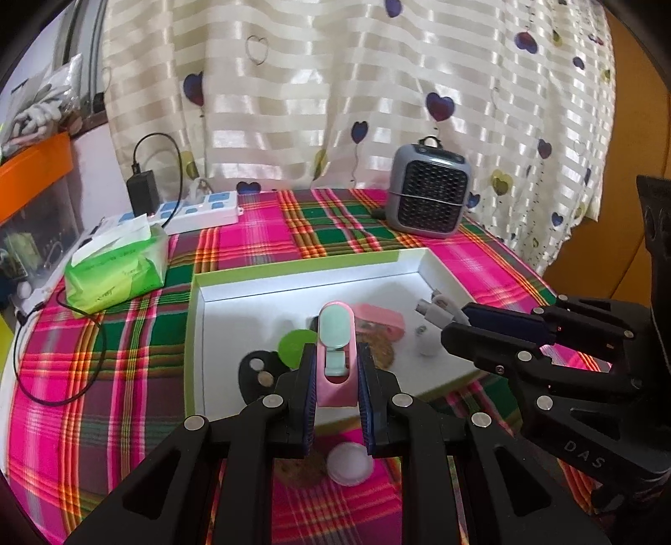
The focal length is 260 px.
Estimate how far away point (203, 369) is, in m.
0.174
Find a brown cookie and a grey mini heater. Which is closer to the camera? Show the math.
Brown cookie: at (381, 345), depth ≈ 18.4 cm
Grey mini heater: at (430, 182), depth ≈ 31.4 cm
Compare the depths: 18.4 < 31.4
Answer: brown cookie
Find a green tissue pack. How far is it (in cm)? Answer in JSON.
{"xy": [122, 267], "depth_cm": 20.5}
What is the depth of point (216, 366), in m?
0.179
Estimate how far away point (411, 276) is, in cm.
28.6
